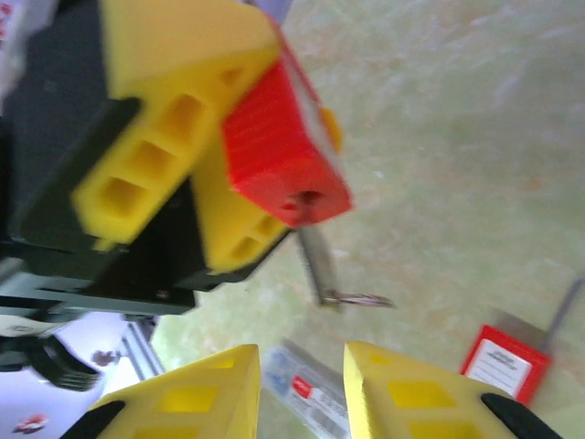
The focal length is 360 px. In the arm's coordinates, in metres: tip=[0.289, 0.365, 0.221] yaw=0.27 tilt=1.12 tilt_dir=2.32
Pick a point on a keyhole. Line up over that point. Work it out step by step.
Keyhole: at (308, 197)
Spot straight below the gripper: (519, 382)
Error right in the picture ≈ 0.018 m, after correcting for the viewing angle (in raw pixels, the point is left of the landing spot)
Error up in the picture ≈ 0.036 m
Picture right, in the arm's axes = (cos(yaw), sin(yaw)) = (cos(0.27), sin(0.27)) = (0.964, 0.267)
Picture up, in the arm's axes = (-sin(yaw), cos(yaw)) = (-0.267, 0.964)
Move = error right × picture right + error up × picture up = 0.018 × (0.964, 0.267) + 0.036 × (-0.267, 0.964) = (0.008, 0.040) m
New position = tip + move = (0.289, 0.365) + (0.008, 0.040) = (0.297, 0.405) m
Length of the move = √(0.008² + 0.040²) = 0.041 m
Lined up before the move (within 0.02 m)? 0.041 ≥ 0.02, so no
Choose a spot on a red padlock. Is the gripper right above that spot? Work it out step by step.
Red padlock: at (279, 151)
Spot straight below the gripper: (519, 382)
Error right in the picture ≈ 0.025 m, after correcting for the viewing angle (in raw pixels, the point is left of the landing spot)
Error up in the picture ≈ 0.038 m
Picture right, in the arm's axes = (cos(yaw), sin(yaw)) = (cos(0.27), sin(0.27)) = (0.964, 0.267)
Picture up, in the arm's axes = (-sin(yaw), cos(yaw)) = (-0.267, 0.964)
Move = error right × picture right + error up × picture up = 0.025 × (0.964, 0.267) + 0.038 × (-0.267, 0.964) = (0.014, 0.043) m
New position = tip + move = (0.289, 0.365) + (0.014, 0.043) = (0.303, 0.408) m
Length of the move = √(0.014² + 0.043²) = 0.045 m
Lined up (within 0.02 m)? 0.045 ≥ 0.02, so no
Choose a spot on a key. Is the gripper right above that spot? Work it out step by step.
Key: at (315, 265)
Spot straight below the gripper: (519, 382)
Error right in the picture ≈ 0.014 m, after correcting for the viewing angle (in raw pixels, the point is left of the landing spot)
Error up in the picture ≈ 0.020 m
Picture right, in the arm's axes = (cos(yaw), sin(yaw)) = (cos(0.27), sin(0.27)) = (0.964, 0.267)
Picture up, in the arm's axes = (-sin(yaw), cos(yaw)) = (-0.267, 0.964)
Move = error right × picture right + error up × picture up = 0.014 × (0.964, 0.267) + 0.020 × (-0.267, 0.964) = (0.008, 0.023) m
New position = tip + move = (0.289, 0.365) + (0.008, 0.023) = (0.297, 0.388) m
Length of the move = √(0.008² + 0.023²) = 0.024 m
Lined up (within 0.02 m)? 0.024 ≥ 0.02, so no
